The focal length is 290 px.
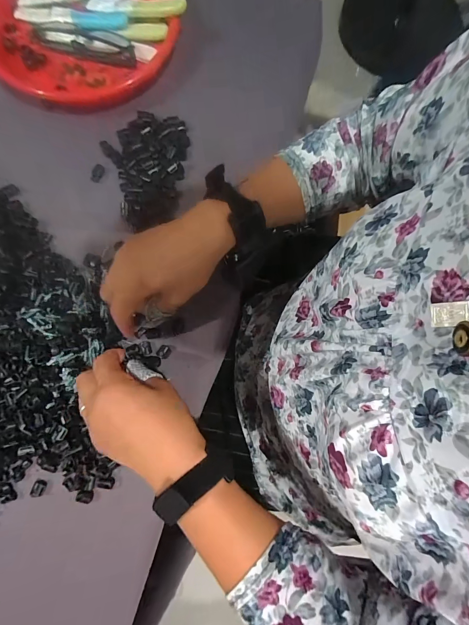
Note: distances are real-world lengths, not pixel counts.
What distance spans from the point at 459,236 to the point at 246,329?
306mm

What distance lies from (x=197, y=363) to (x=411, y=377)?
233 millimetres

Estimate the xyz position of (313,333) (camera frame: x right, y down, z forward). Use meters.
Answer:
(0.080, 0.023, 0.279)

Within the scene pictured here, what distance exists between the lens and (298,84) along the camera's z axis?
63.6 centimetres

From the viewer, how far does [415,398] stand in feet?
0.52

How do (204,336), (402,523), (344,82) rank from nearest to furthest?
(402,523), (204,336), (344,82)

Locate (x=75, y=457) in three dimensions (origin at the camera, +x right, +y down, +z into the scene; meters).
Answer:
(-0.164, 0.155, 0.308)

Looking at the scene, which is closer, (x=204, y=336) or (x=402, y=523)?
(x=402, y=523)

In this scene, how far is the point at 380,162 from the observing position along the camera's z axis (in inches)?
10.74

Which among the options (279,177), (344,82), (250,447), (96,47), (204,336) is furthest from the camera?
(344,82)

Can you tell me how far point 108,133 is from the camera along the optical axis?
41.3cm

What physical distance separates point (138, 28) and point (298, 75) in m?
0.33

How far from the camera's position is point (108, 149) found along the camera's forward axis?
16.12 inches

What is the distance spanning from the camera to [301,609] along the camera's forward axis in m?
0.18

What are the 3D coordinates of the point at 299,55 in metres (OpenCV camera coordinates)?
(0.129, -0.478, 0.578)

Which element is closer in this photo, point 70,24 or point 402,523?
point 402,523

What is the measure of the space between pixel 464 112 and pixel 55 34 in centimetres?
50.9

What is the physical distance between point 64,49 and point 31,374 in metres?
0.43

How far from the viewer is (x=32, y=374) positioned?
32.7cm

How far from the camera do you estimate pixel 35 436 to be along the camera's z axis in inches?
12.13

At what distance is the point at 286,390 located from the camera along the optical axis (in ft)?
0.94

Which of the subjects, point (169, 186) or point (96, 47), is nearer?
point (169, 186)

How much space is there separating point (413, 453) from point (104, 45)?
0.57m
